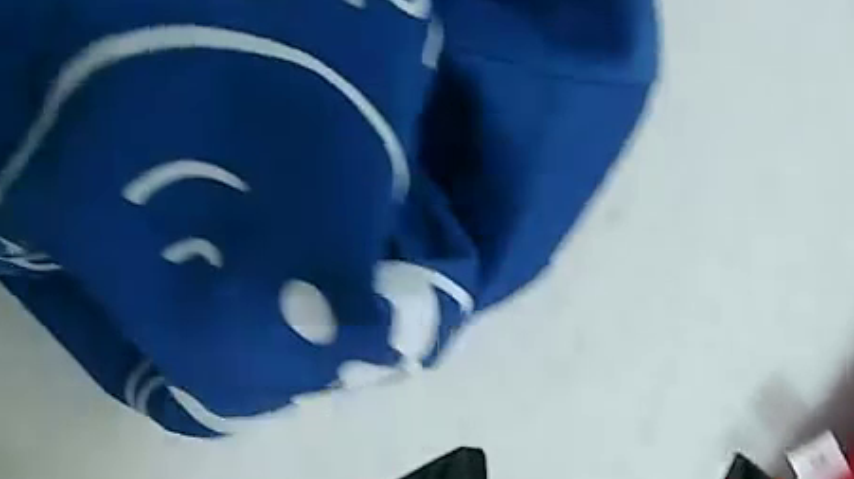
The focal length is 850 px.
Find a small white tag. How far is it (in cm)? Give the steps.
Location: (818, 461)
Edge pixels: (798, 478), (844, 455)
Size in the image = sqrt((844 - 798)^2 + (478 - 455)^2) = 51 px
True size: about 1.4 cm
Distance from the camera = focal length * true size / size in the image = 850 * 1.4 / 51 = 23.3 cm
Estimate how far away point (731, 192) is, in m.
0.249
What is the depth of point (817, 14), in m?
0.249
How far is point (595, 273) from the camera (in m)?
0.243
